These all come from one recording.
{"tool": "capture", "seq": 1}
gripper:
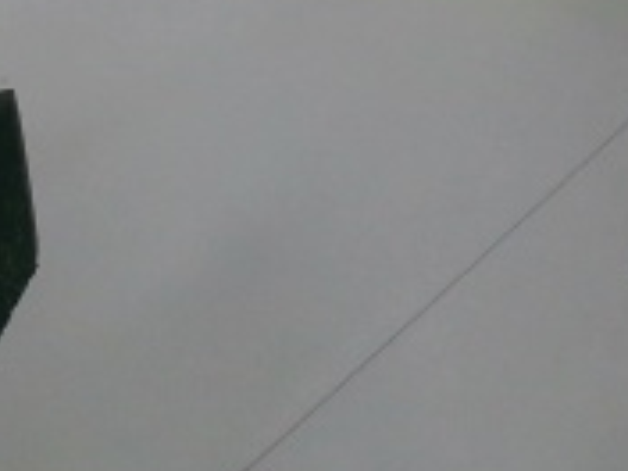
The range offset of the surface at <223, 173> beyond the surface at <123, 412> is 4.6 centimeters.
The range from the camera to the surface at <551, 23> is 30.9 centimeters.
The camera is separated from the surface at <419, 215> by 24.7 centimeters.
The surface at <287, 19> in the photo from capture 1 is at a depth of 28.6 centimeters.
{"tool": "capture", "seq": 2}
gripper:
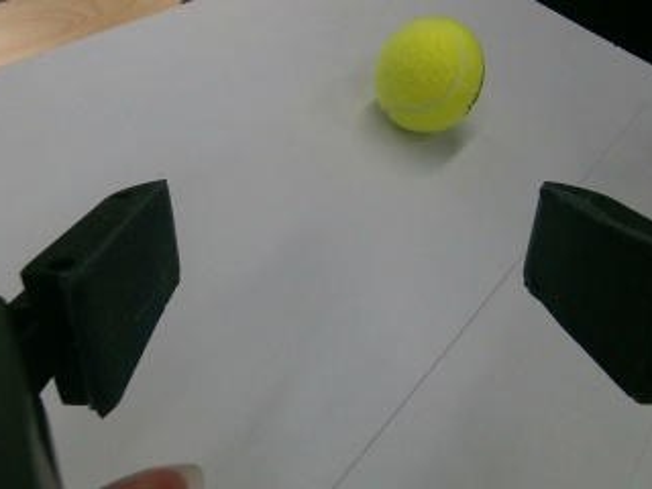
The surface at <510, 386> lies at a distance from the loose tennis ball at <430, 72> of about 16.9 centimeters.
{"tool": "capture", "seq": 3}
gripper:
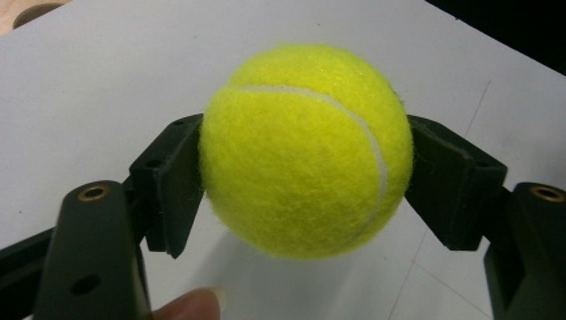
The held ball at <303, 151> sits 7.8 centimeters from the camera.
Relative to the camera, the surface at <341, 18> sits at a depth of 26.0 centimeters.
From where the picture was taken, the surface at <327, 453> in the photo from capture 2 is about 17.6 centimeters away.
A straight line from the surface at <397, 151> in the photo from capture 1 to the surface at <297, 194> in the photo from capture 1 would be 4.0 centimeters long.
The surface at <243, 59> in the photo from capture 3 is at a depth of 21.8 centimeters.
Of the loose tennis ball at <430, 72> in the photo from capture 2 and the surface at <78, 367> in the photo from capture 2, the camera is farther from the loose tennis ball at <430, 72> in the photo from capture 2.
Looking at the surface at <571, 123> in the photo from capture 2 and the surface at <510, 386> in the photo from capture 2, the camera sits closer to the surface at <510, 386> in the photo from capture 2.
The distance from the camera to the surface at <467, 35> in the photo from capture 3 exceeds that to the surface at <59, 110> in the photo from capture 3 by 10.3 centimeters.
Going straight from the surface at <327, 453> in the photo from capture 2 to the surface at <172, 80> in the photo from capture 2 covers 23.9 centimeters.
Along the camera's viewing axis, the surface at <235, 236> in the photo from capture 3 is 16.0 centimeters out.
